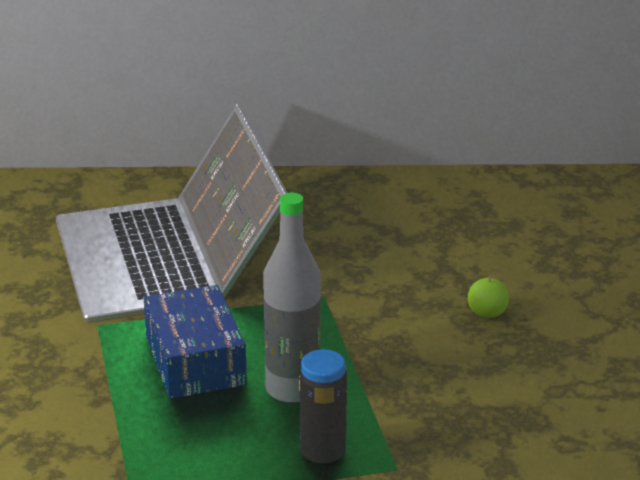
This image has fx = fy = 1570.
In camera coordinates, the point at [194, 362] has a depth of 2.14 metres.
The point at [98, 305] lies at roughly 2.34 metres from the camera.
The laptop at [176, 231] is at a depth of 2.52 metres.
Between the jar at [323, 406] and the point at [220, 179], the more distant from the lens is the point at [220, 179].
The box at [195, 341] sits 2.16 metres from the camera.
